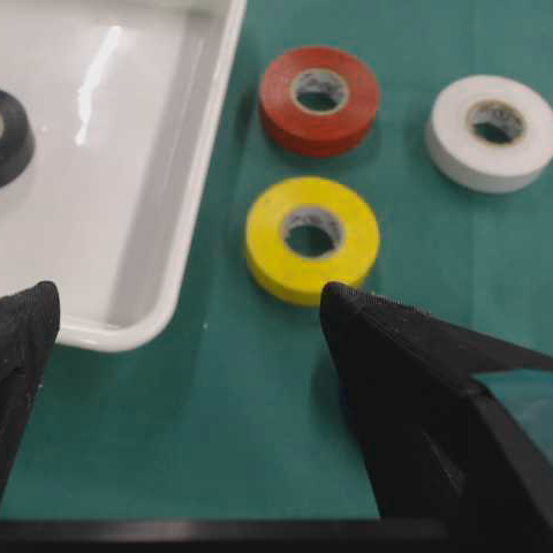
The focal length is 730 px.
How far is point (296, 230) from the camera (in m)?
0.429
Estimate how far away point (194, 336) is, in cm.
40.3
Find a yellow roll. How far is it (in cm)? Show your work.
Location: (308, 201)
Edges: (247, 241), (379, 241)
Apparent size = 379 − 247 = 132 px
True size ≈ 7.4 cm
Distance from the camera = focal length × true size / apparent size = 730 × 7.4 / 132 = 40.9 cm
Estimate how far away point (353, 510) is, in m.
0.360
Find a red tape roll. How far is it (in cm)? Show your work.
Location: (318, 72)
Edges: (260, 102), (379, 102)
Apparent size = 379 − 260 = 119 px
True size ≈ 7.3 cm
Distance from the camera = focal length × true size / apparent size = 730 × 7.3 / 119 = 44.8 cm
